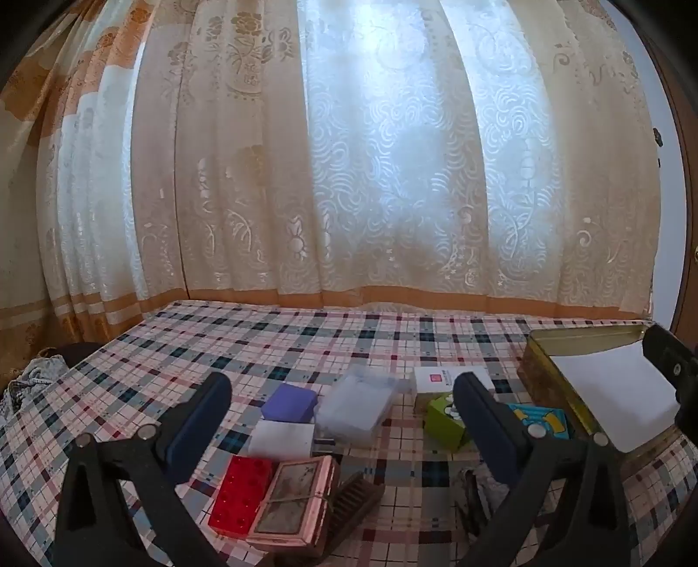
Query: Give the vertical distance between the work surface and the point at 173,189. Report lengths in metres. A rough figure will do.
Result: 0.25
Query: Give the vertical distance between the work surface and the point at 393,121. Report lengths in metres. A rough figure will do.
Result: 0.32
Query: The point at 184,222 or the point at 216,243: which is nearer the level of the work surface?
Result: point at 216,243
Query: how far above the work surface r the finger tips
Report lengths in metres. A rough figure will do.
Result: 0.10
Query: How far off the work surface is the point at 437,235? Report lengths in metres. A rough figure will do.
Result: 0.13
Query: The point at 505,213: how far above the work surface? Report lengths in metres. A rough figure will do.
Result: 0.17
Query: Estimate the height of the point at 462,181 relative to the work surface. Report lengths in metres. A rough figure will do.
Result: 0.22
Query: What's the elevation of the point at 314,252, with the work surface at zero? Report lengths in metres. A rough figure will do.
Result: 0.10
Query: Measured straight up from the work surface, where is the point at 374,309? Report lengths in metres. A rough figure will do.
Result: 0.00
